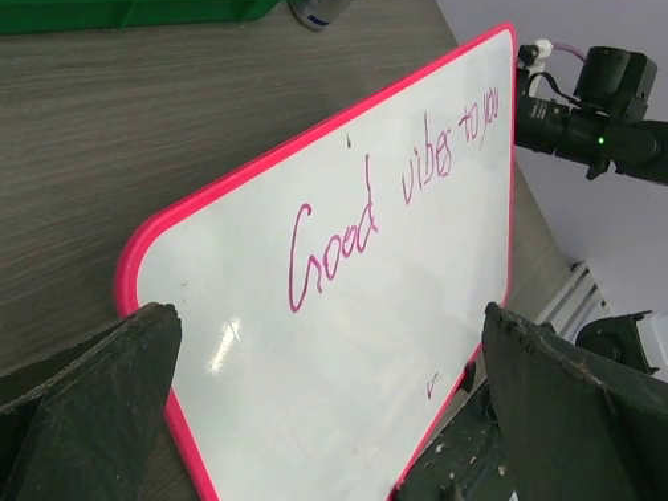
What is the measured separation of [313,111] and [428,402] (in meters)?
0.30

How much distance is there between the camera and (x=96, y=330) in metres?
0.33

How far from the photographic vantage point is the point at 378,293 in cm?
32.1

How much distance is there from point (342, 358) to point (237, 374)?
0.09 m

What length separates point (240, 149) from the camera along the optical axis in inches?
17.67

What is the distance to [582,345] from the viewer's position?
543 mm

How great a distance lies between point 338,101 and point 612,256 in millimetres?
523

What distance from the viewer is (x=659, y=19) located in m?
0.67

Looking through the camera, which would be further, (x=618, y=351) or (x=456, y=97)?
(x=618, y=351)

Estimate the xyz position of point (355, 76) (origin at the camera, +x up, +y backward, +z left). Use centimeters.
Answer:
(20.0, -59.5, -2.5)

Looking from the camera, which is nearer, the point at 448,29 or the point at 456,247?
the point at 456,247

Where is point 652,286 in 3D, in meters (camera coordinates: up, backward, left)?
(-0.056, -0.782, -0.487)

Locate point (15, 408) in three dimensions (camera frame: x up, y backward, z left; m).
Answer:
(-0.023, -0.075, 0.046)

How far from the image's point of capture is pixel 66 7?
34.2 cm

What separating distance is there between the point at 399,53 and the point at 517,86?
175 millimetres

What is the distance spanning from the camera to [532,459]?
111mm

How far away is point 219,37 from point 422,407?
0.37 m

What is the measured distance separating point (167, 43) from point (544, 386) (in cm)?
42.6

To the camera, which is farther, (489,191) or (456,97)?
(489,191)

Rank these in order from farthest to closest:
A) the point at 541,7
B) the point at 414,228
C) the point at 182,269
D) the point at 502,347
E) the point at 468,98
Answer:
the point at 541,7, the point at 468,98, the point at 414,228, the point at 182,269, the point at 502,347

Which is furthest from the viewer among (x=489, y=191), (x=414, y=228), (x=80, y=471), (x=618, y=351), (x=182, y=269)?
(x=618, y=351)

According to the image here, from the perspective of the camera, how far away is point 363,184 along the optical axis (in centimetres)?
28.5

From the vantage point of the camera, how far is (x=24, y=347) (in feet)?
0.98
